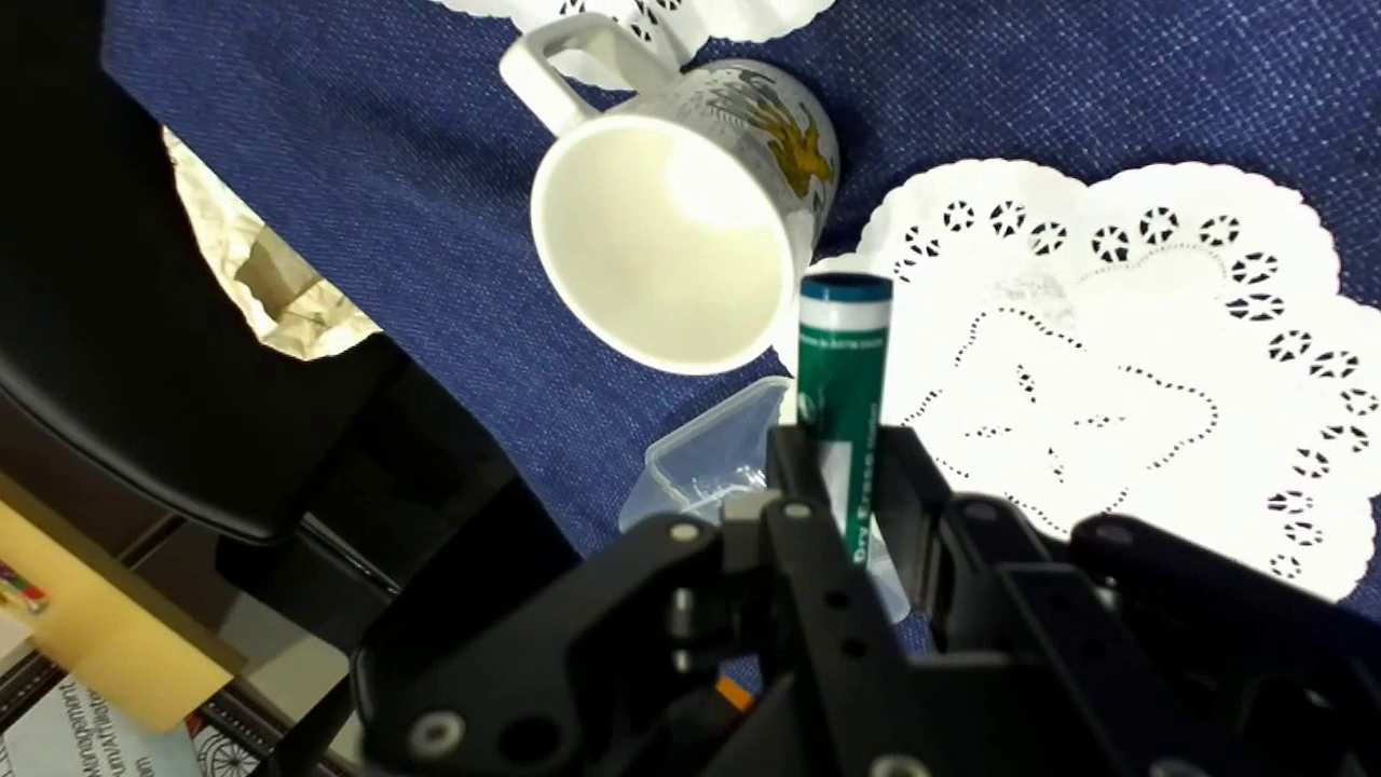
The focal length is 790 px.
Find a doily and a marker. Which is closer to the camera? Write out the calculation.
Doily: pixel (1134, 359), depth ≈ 30.5 cm
Marker: pixel (846, 298), depth ≈ 14.8 cm
Comparison: 14.8 < 30.5
Closer to the camera: marker
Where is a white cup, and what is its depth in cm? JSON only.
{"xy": [687, 179], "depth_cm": 31.2}
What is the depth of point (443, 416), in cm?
185.0
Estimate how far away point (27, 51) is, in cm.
56.2
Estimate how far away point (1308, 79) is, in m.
0.233
